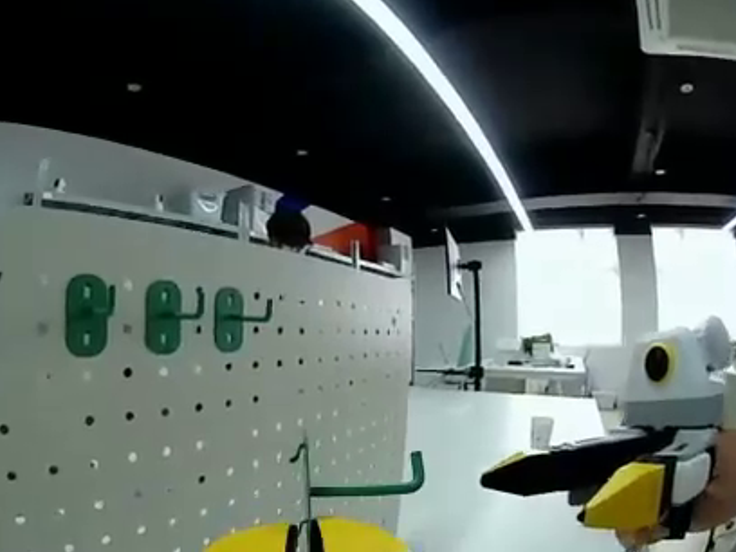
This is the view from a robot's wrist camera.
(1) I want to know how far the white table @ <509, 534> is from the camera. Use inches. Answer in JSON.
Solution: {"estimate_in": 18.2}
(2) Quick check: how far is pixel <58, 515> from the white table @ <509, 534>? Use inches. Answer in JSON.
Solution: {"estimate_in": 23.1}
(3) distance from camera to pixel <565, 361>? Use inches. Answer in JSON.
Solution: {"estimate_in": 134.7}
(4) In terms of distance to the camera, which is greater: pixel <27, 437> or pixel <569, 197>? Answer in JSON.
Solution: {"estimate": "pixel <569, 197>"}
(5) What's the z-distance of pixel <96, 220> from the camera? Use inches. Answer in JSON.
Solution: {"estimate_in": 6.8}
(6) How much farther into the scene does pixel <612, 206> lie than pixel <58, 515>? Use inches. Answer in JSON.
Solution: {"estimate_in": 182.7}
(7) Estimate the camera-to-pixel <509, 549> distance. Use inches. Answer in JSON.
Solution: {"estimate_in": 16.6}
